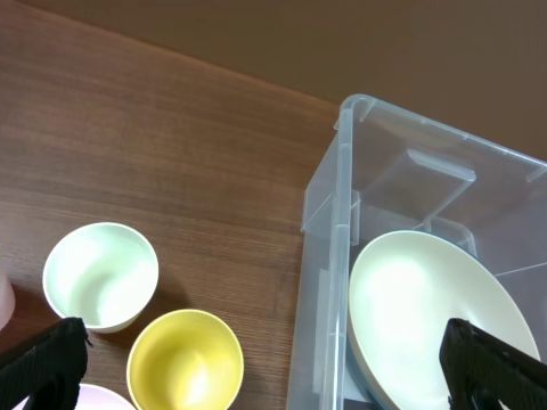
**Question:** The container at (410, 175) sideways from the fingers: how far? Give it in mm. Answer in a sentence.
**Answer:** I need to move sideways to line up with the container at (410, 175), and the move is 162 millimeters right.

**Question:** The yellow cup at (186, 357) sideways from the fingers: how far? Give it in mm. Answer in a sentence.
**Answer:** I need to move sideways to line up with the yellow cup at (186, 357), and the move is 69 millimeters left.

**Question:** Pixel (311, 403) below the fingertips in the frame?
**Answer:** Yes.

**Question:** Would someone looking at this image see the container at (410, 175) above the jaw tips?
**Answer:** Yes.

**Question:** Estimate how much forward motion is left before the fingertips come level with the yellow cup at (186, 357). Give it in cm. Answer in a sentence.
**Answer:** The fingertips would come level with the yellow cup at (186, 357) after a forward move of 15.5 centimeters.

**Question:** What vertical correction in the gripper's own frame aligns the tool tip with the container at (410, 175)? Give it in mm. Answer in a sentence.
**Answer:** The up/down offset of the container at (410, 175) from the tool axis, in the gripper frame, is 81 millimeters down.

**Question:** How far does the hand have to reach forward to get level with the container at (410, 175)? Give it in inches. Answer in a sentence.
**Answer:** Along the gripper's pointing direction, the container at (410, 175) lies ahead of the fingertips by 12.5 inches.

